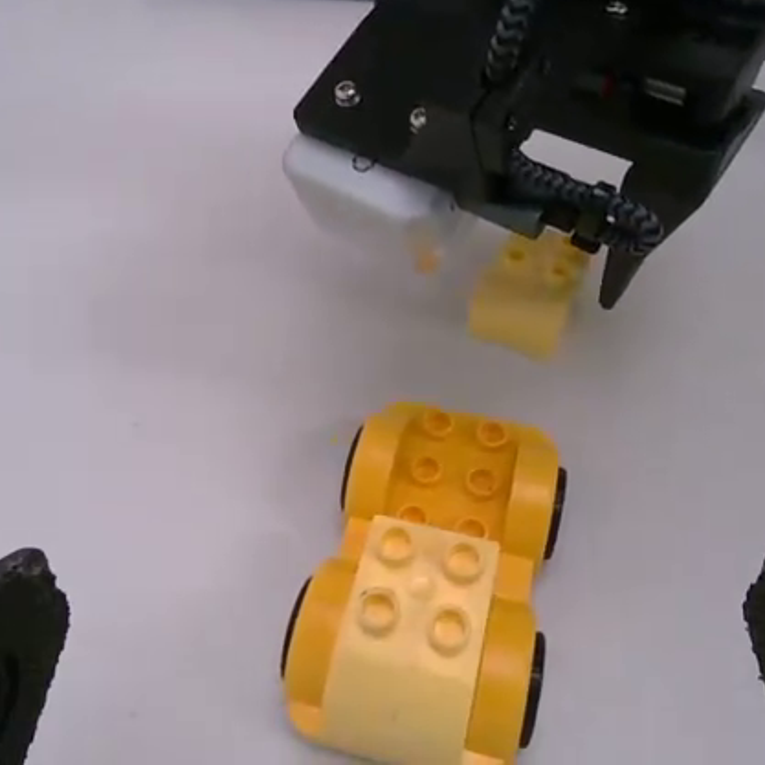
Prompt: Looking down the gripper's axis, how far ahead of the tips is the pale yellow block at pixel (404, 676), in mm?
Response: 35 mm

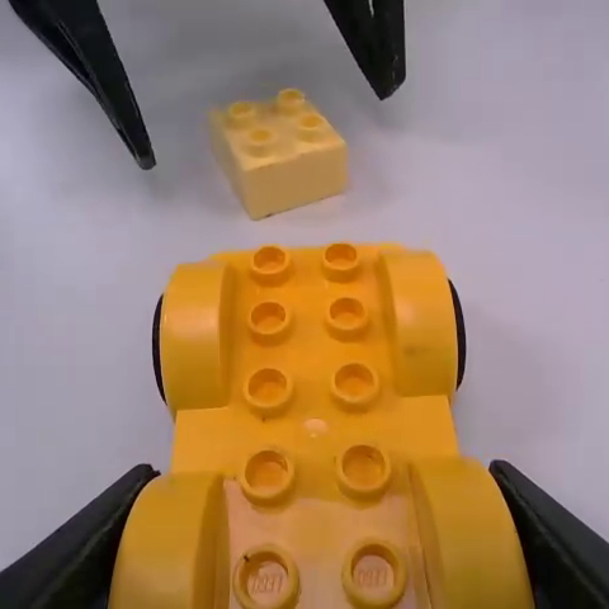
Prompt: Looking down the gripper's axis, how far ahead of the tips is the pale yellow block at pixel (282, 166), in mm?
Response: 78 mm

